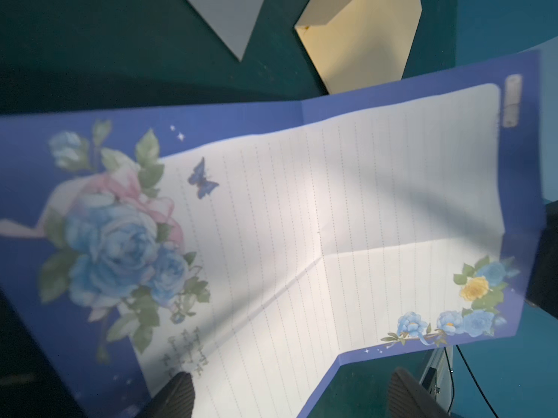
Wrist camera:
1. Please find the distance between the smooth tan paper envelope and the gripper's fingertips. Tell me briefly.
About 19.9 cm straight-line.
